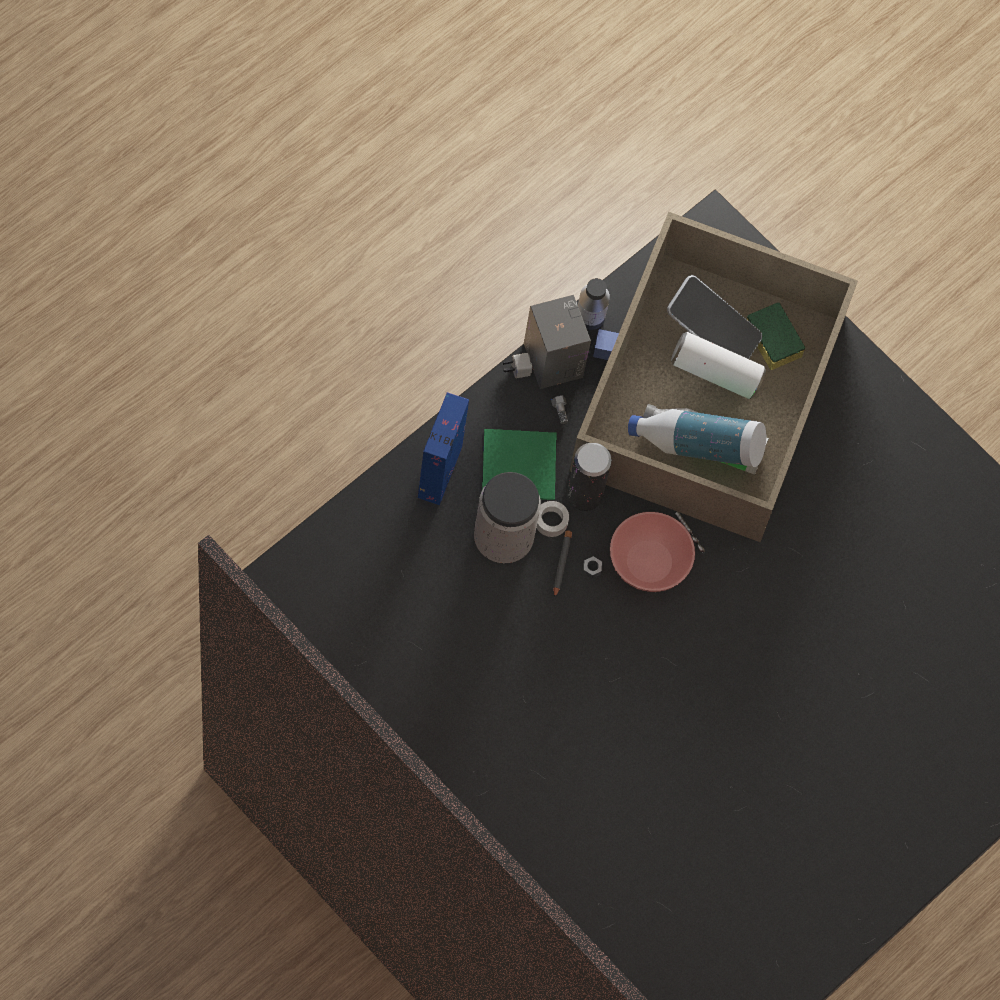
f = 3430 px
The spot at pixel (671, 255) has a depth from the camera of 17.1 ft.
The picture puts the box at (443, 448) at a depth of 16.0 ft.
The estimated depth of the spot at pixel (405, 425) from the camera is 19.4 ft.
The spot at pixel (132, 846) has a depth from the camera of 18.4 ft.
The segment joining the bottle at (703, 436) and the spot at pixel (132, 846) has a length of 4.2 ft.
The cube at (605, 344) is at a depth of 16.8 ft.
Taking depth into account, the spot at pixel (405, 425) and the spot at pixel (321, 529) are 3.1 ft apart.
